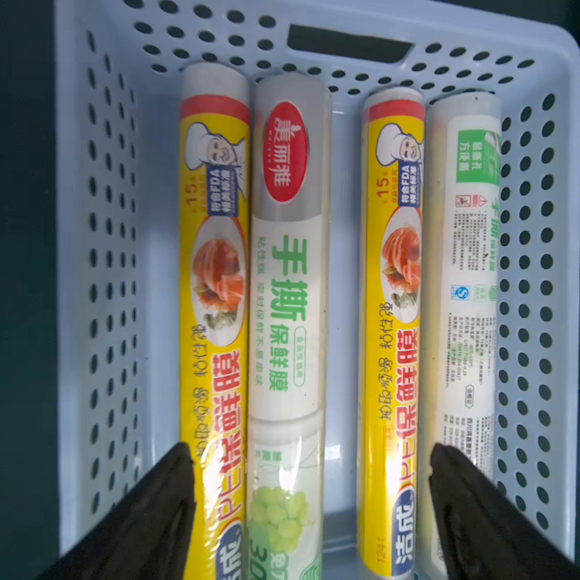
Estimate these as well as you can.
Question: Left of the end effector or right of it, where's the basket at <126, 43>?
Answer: Left, that's it.

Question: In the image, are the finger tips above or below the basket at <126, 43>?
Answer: In the image, the finger tips are below the basket at <126, 43>.

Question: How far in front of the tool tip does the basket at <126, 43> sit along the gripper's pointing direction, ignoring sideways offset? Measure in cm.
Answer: 13.5 cm in the pointing direction.

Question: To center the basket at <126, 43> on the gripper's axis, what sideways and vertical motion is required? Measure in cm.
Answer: Move 9.6 cm left and 11.6 cm up.

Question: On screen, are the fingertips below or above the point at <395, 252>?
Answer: In the camera image, the fingertips are below the point at <395, 252>.

